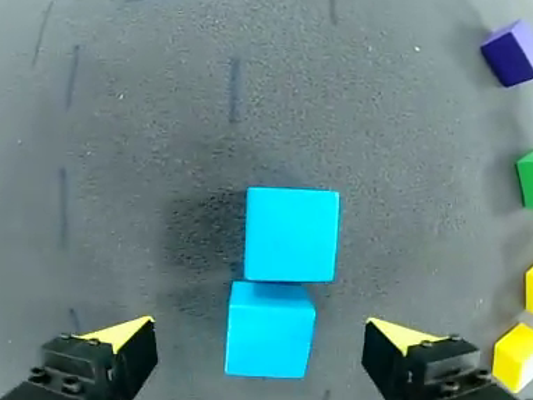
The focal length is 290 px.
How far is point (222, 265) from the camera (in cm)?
12.4
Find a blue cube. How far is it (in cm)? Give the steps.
Position in the image: (290, 223)
Edges: (246, 233), (337, 236)
Apparent size = sqrt((337 - 246)^2 + (236 - 233)^2) = 91 px
True size: about 3.0 cm
Distance = focal length * true size / apparent size = 290 * 3.0 / 91 = 9.6 cm
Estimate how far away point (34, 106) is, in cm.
11.6
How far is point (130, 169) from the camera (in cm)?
12.0
